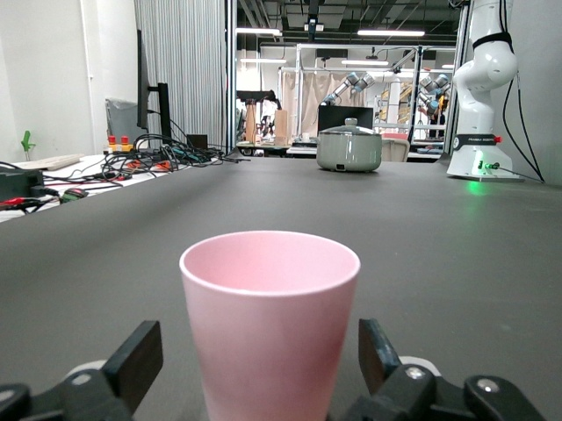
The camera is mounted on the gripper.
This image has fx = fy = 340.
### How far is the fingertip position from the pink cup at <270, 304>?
61 millimeters

